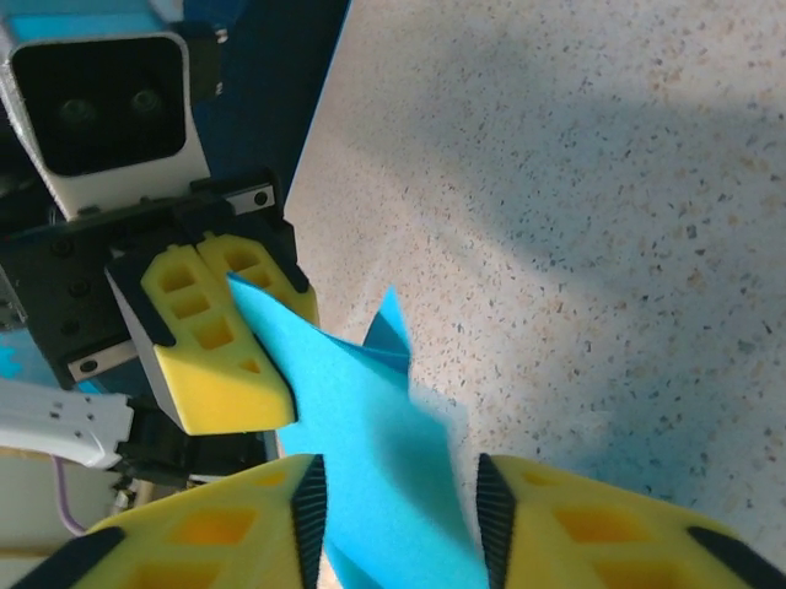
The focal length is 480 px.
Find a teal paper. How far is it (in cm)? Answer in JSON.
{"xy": [397, 533], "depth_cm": 12.2}
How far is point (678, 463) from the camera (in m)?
0.14
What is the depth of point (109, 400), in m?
0.47
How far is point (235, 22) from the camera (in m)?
0.66
